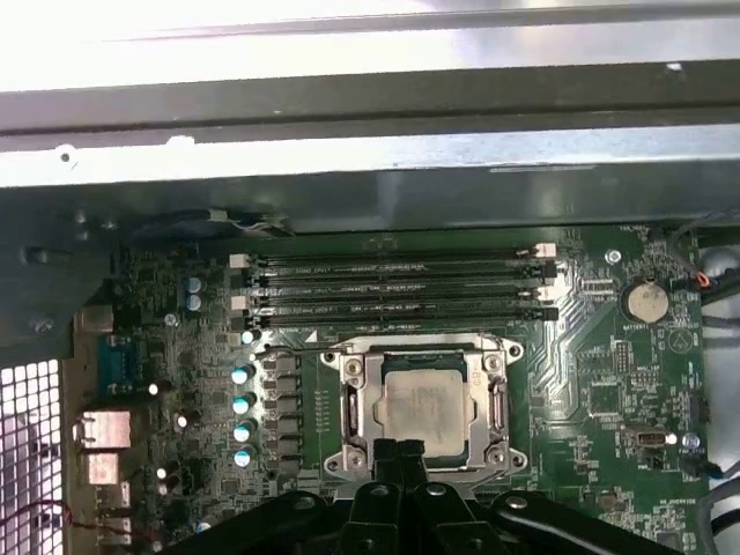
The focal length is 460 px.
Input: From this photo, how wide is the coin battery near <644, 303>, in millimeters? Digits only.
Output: 23
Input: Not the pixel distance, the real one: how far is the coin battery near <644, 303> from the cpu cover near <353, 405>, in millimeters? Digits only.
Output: 153
